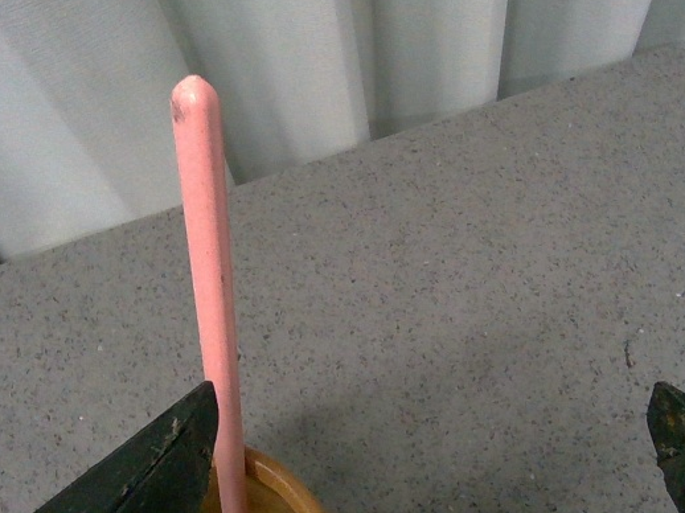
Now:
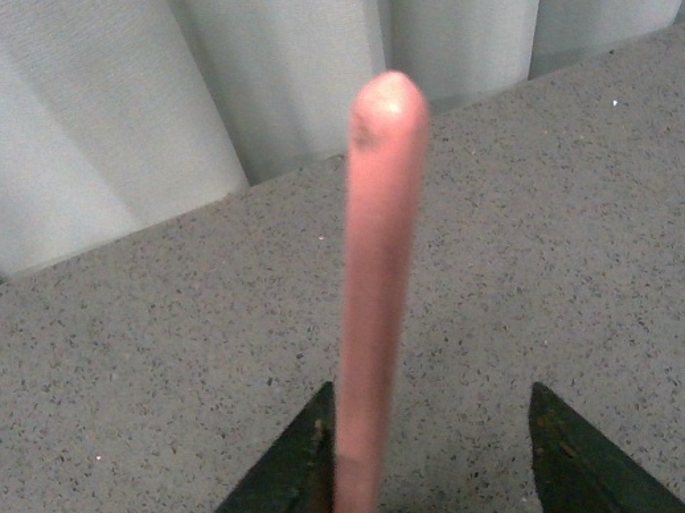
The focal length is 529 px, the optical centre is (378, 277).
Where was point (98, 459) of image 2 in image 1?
[80, 419]
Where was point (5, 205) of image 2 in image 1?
[12, 192]
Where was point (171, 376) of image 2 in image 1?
[151, 349]
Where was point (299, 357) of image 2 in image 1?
[266, 337]
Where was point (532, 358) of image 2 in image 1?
[472, 346]
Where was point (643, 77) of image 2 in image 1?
[598, 103]
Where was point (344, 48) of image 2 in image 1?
[323, 65]
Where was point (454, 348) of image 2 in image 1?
[404, 335]
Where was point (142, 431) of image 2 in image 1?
[121, 396]
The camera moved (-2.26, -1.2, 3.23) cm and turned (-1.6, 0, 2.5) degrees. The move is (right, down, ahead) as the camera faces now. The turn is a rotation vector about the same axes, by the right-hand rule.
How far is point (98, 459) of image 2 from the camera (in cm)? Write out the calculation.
Match in image 1: (80, 419)
Lens distortion: small
Corrected for the turn = (80, 419) rotated by (1.6, 0, -2.5) degrees = (88, 416)
Parallax in y = 416 − 459 = -43 px
Pixels from centre = 416 − 277 = 139 px
Depth = (focal length × move down − pixels from centre × move ahead) / parallax = (529 × (-1.2) − 139 × 3.23) / (-43) = (-634.8 − 448.97) / (-43) = -1083.77 / (-43) = 25.2 cm
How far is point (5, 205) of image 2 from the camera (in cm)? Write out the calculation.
Match in image 1: (12, 192)
Lens distortion: small
Corrected for the turn = (12, 192) rotated by (1.6, 0, -2.5) degrees = (7, 193)
Parallax in y = 193 − 205 = -12 px
Pixels from centre = 193 − 277 = -84 px
Depth = (focal length × move down − pixels from centre × move ahead) / parallax = (529 × (-1.2) − (-84) × 3.23) / (-12) = (-634.8 − (-271.32)) / (-12) = -363.48 / (-12) = 30.3 cm
